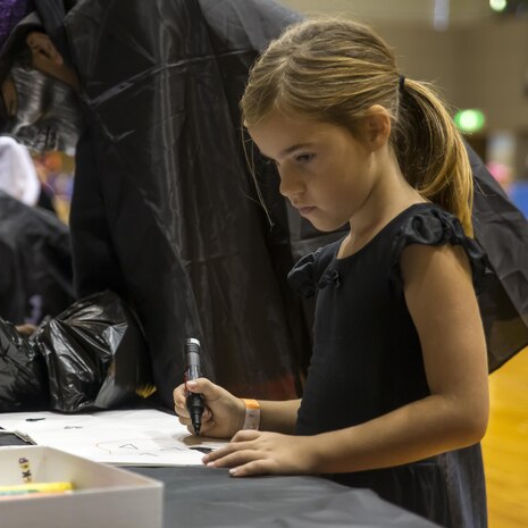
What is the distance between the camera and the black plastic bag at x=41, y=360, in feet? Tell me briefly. About 8.4 ft.
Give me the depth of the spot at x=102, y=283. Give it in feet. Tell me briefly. Looks like 8.9 ft.
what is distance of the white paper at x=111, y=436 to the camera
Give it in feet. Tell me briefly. I'd estimate 7.6 ft.
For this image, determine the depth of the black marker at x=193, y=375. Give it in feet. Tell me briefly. It's about 7.5 ft away.
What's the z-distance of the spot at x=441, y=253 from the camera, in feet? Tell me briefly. About 6.6 ft.
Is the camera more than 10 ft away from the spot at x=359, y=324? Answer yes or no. no
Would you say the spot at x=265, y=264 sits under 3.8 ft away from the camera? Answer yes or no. no
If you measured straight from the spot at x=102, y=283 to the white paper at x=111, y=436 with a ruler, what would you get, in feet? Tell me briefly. About 1.5 ft, straight-line.
